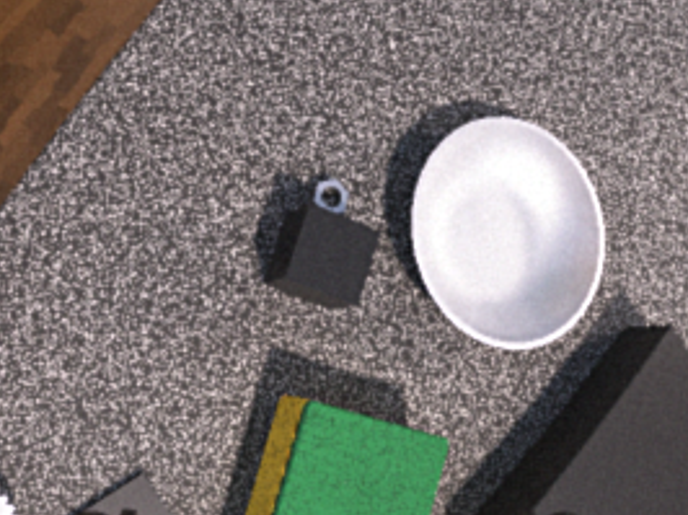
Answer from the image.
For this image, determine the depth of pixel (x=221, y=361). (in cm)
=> 35.1 centimetres.
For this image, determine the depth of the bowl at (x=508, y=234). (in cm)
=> 41.2 centimetres.
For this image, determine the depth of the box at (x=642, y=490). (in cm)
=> 38.6 centimetres.
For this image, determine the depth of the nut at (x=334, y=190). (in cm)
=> 37.6 centimetres.
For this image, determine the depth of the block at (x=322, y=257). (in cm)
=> 33.7 centimetres.
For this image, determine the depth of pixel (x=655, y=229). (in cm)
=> 46.0 centimetres.
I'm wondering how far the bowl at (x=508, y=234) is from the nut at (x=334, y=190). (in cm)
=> 10.2 centimetres.
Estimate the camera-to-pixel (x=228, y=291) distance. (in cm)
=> 35.6 centimetres.
